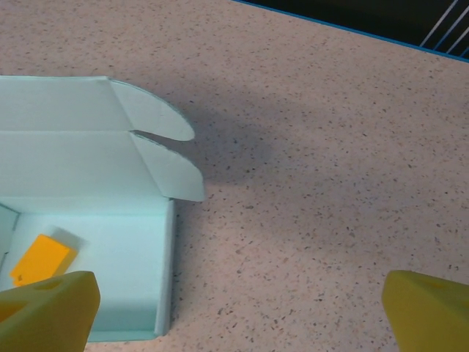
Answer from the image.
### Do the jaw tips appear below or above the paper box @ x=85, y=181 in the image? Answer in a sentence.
In the image, the jaw tips are below the paper box @ x=85, y=181.

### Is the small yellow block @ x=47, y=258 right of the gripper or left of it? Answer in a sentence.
I'd say left.

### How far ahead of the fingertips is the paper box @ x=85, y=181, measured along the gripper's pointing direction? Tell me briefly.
Something like 11.1 centimetres.

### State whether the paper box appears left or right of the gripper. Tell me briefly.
From what I can see, left.

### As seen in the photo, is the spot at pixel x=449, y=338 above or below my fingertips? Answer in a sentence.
In the photo, the spot at pixel x=449, y=338 is below the fingertips.

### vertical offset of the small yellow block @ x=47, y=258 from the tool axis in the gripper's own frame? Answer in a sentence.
Go 9.0 centimetres down.

